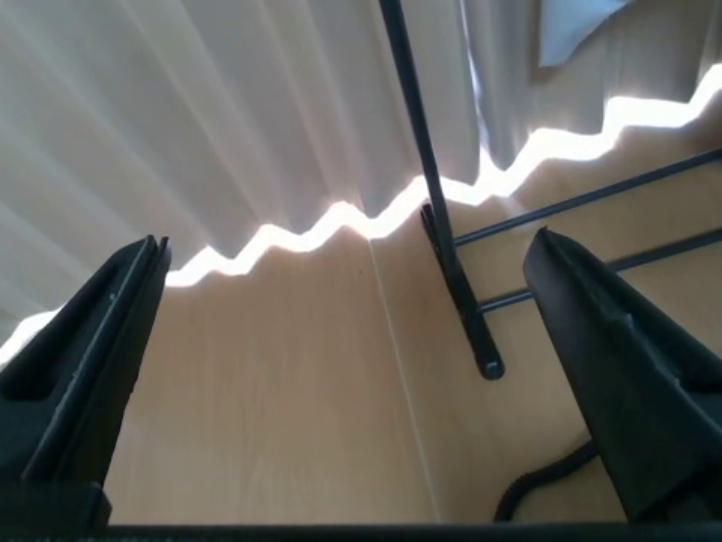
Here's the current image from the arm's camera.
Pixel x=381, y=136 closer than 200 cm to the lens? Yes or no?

Yes.

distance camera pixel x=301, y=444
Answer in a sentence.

Along the camera's viewing axis, pixel x=301, y=444 is 90.8 cm out.

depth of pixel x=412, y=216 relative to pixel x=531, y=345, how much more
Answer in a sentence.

Measured from the camera, pixel x=412, y=216 sits behind pixel x=531, y=345 by 23.4 cm.

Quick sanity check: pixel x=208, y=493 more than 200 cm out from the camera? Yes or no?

No.

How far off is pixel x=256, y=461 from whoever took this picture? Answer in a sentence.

From where the picture was taken, pixel x=256, y=461 is about 91.5 cm away.

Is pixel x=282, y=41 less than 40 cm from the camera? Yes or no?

No.

